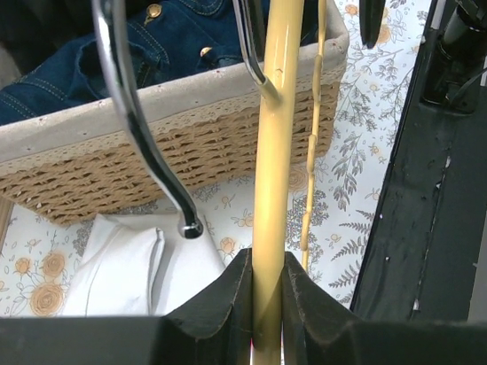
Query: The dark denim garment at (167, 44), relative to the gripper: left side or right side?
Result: left
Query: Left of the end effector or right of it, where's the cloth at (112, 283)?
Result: left
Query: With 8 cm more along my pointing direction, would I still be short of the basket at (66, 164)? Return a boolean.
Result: true
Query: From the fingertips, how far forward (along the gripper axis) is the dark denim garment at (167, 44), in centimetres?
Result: 32
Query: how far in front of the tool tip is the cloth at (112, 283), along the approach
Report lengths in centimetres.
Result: 10
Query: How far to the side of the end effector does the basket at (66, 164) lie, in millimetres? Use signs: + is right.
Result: -189
